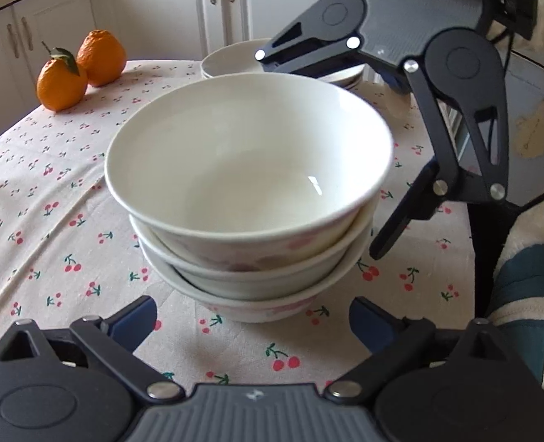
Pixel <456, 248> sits 19.0 centimeters from the camera.
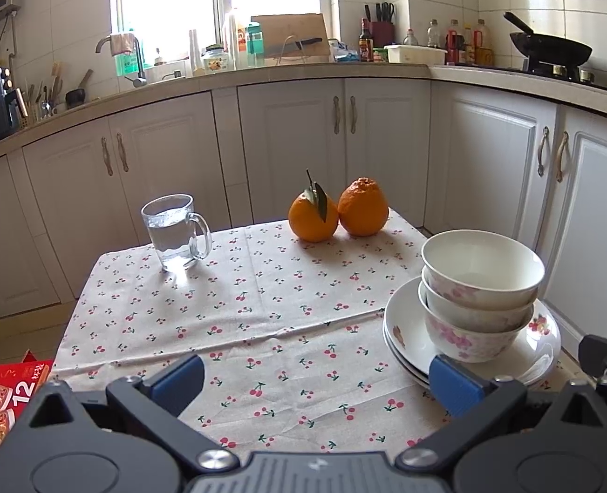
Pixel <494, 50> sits 133.1 centimeters from the camera.
